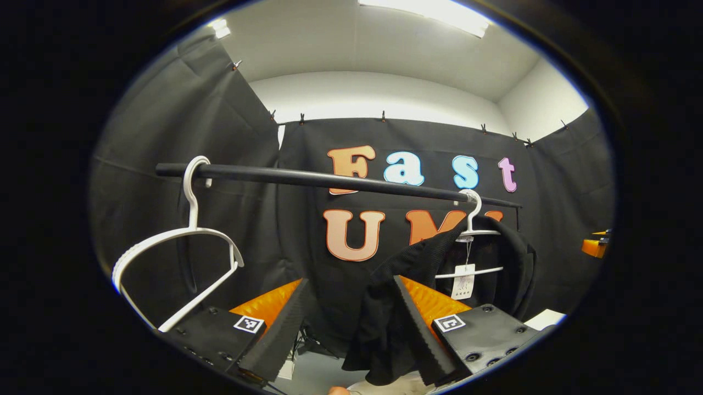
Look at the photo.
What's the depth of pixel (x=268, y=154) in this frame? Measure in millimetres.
That's 1071mm.
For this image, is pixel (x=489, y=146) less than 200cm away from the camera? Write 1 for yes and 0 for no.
1
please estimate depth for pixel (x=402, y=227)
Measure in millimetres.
Its depth is about 971mm.
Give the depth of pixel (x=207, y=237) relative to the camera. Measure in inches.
Its depth is about 19.2in.
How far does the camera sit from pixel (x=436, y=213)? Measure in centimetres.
Maybe 95.7cm.
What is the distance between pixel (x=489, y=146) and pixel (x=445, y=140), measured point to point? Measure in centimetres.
41.5cm or so.
